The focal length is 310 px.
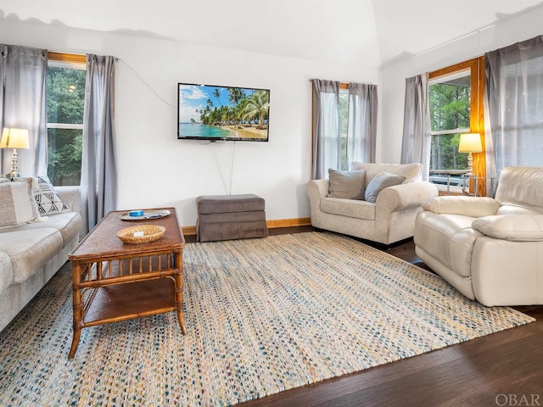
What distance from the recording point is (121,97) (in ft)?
11.9

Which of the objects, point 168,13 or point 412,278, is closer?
point 412,278

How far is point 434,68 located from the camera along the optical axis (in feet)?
13.3

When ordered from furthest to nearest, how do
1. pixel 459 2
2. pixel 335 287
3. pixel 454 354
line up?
pixel 459 2, pixel 335 287, pixel 454 354

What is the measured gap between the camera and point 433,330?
1655 mm

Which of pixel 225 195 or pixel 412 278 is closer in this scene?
pixel 412 278

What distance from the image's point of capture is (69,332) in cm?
163

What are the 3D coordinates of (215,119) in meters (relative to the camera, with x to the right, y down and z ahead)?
(-0.72, -1.07, 3.92)

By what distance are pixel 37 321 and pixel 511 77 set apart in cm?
444

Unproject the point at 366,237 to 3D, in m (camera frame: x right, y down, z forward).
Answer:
(1.04, 0.38, 3.41)

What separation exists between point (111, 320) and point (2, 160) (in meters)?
2.79

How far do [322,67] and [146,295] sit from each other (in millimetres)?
3990

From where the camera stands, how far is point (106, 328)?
1.68 metres

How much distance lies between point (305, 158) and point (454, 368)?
11.3ft

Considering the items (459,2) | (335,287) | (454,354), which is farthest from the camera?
(459,2)

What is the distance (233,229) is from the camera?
358 cm

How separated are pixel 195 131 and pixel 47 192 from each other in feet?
5.73

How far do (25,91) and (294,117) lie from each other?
3132mm

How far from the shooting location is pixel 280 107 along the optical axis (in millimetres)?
4320

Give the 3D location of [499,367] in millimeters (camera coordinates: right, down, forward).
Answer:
(999, 720, 1354)

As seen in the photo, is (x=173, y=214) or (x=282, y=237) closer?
(x=173, y=214)

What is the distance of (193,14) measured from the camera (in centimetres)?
349

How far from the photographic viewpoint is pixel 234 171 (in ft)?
13.6
